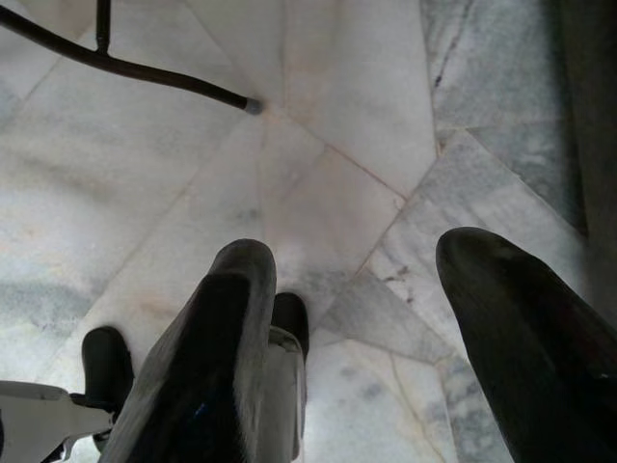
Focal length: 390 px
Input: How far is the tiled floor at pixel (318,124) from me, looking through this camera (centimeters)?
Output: 66.2
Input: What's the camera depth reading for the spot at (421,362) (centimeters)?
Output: 63.1
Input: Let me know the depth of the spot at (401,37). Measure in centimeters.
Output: 68.1
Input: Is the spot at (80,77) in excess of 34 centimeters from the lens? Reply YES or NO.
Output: YES
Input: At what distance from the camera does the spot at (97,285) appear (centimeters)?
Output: 63.9
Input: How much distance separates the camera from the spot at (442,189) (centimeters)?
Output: 65.7
